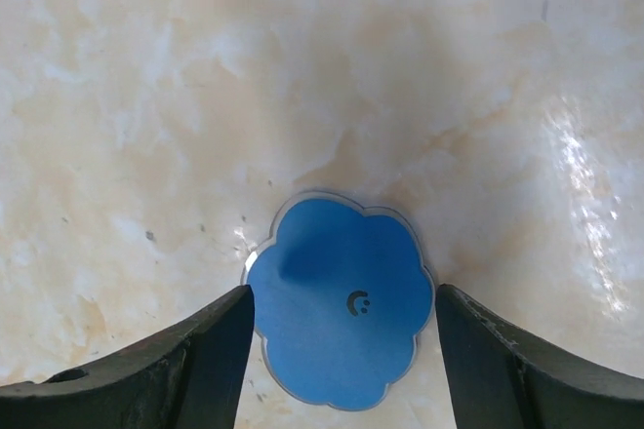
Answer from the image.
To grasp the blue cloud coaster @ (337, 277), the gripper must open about 7.2 centimetres.
